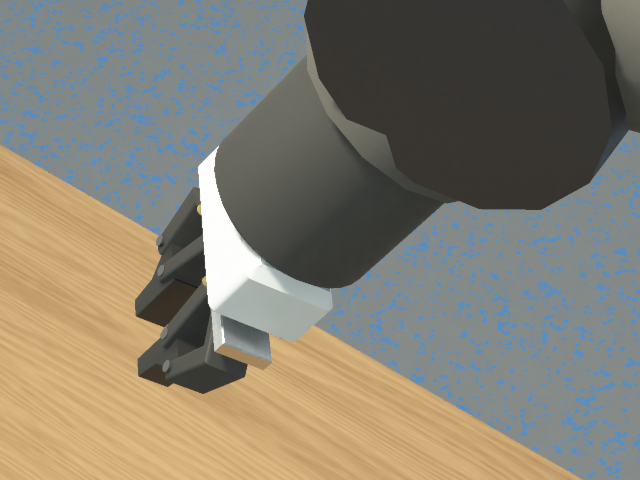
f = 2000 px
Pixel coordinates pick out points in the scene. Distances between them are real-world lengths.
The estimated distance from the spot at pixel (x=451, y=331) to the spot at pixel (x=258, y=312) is 158.3 centimeters.
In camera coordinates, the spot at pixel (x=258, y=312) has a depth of 69.4 centimeters.
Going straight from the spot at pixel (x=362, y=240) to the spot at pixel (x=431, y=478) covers 44.7 centimeters.
